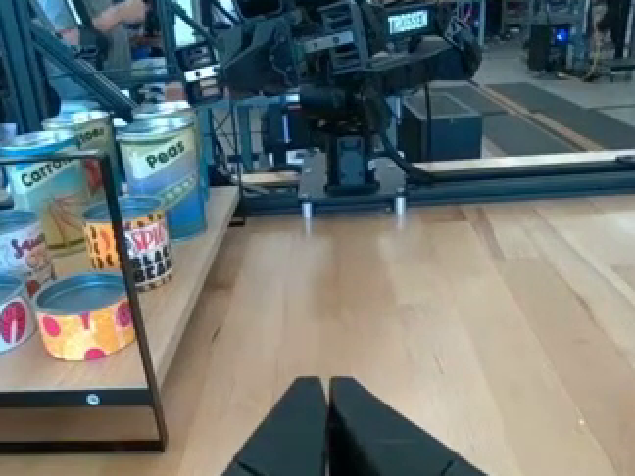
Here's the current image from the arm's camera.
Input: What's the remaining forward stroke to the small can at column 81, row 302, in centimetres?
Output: 27.9
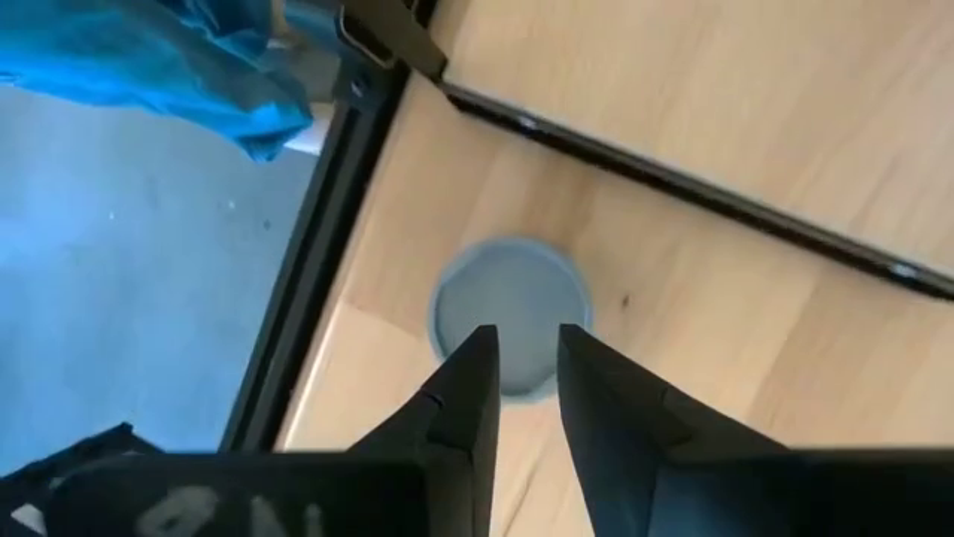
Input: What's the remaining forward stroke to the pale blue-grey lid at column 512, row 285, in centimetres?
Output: 7.4
